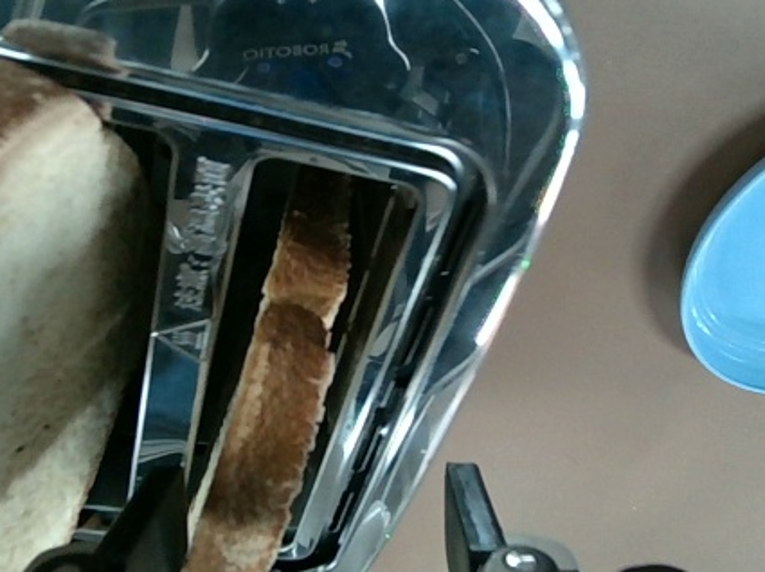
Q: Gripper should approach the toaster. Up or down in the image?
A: up
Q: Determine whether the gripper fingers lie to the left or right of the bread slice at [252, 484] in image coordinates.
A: right
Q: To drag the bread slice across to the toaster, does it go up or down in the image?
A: up
